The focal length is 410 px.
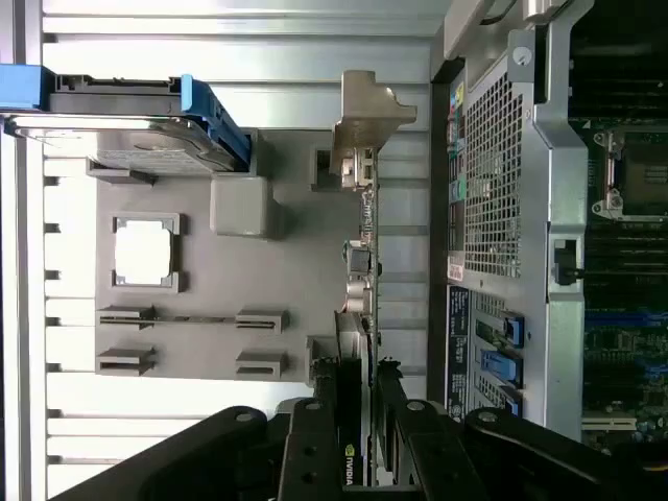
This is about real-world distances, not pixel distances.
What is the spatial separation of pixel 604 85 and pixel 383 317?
0.26 metres

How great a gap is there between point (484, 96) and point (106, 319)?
310mm

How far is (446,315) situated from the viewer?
330 mm

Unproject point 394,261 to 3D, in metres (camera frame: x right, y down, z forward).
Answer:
(0.051, 0.005, 0.342)

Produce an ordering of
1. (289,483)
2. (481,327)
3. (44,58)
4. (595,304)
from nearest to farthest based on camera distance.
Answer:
(289,483)
(481,327)
(595,304)
(44,58)

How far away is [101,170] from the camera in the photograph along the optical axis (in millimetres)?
294

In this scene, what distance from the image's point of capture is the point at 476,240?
267 millimetres

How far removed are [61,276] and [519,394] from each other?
1.181ft

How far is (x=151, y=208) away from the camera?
0.33 m

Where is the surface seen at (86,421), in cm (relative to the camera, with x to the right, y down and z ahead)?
(-21.2, 14.2, 34.9)

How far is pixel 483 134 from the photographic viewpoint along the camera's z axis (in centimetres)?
25.4

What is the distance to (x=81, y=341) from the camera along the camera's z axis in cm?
34.9

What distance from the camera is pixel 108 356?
1.036ft

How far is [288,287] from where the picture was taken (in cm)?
33.7

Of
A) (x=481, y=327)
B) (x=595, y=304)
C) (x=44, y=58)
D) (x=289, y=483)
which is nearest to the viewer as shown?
(x=289, y=483)

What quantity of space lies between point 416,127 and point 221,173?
16.3 centimetres

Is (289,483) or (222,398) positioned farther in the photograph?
(222,398)

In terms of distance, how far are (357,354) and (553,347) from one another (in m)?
0.09

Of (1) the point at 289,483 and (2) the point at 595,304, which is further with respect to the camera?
(2) the point at 595,304

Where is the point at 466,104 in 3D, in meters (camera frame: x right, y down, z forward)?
(0.093, -0.106, 0.287)

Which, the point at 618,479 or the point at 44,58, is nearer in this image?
the point at 618,479

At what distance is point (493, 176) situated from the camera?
0.24 meters

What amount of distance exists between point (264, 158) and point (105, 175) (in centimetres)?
11.6
